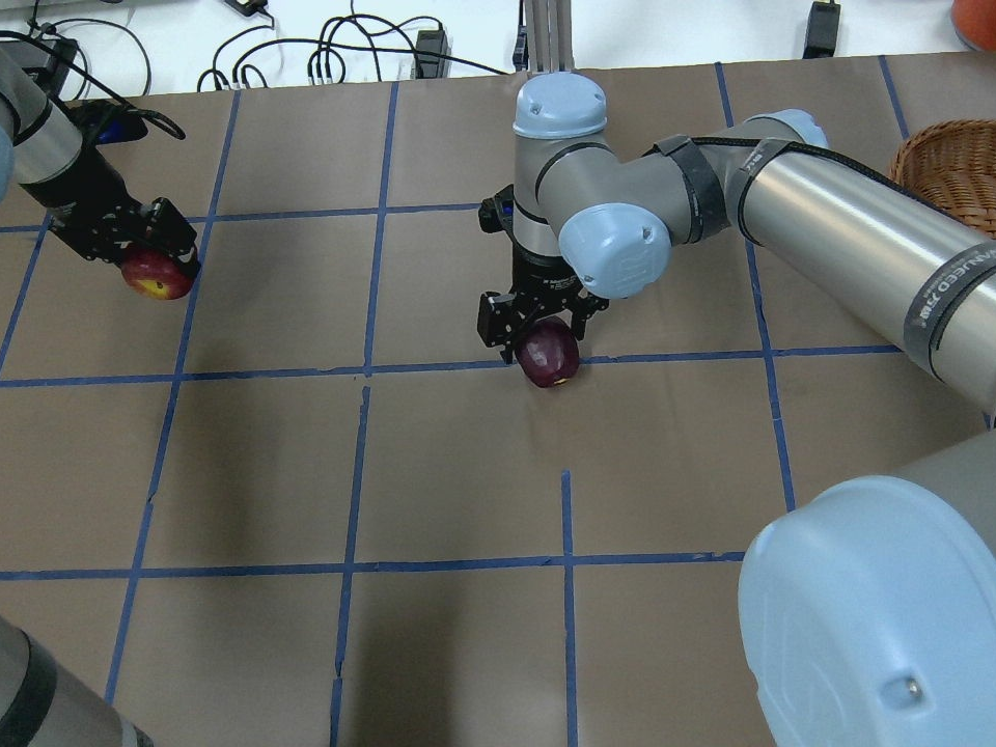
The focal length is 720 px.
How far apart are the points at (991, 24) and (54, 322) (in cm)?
140.4
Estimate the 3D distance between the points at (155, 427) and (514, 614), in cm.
48.9
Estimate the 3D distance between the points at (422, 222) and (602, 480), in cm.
43.2
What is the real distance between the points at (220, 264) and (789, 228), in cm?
77.5
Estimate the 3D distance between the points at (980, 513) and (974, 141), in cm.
87.8
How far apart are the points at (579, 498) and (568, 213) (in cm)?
36.8
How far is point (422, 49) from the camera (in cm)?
119.2
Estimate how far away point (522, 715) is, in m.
0.723
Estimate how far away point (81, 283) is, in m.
0.980
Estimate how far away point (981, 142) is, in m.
0.929
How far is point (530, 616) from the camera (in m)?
0.766
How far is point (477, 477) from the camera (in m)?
0.829
